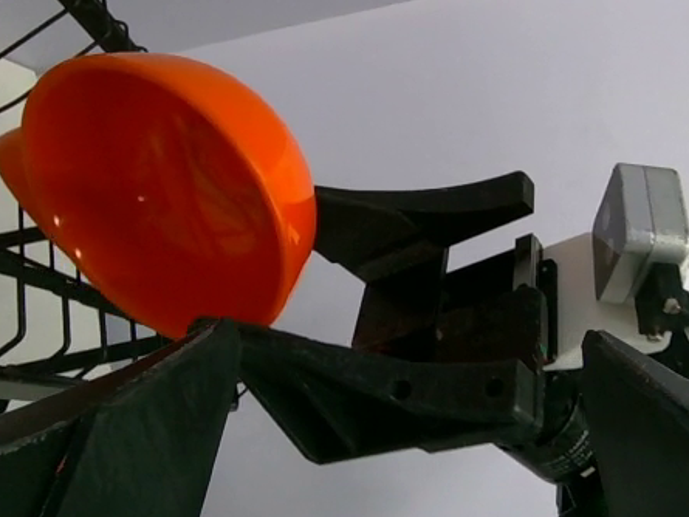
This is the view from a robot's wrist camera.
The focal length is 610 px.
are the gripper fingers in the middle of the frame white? no, they're black
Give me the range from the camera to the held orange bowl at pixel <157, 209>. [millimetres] 247
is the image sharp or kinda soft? a bit soft and grainy
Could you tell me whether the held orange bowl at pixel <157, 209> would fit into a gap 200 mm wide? yes
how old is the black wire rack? Can't tell the rack's age from a photo.
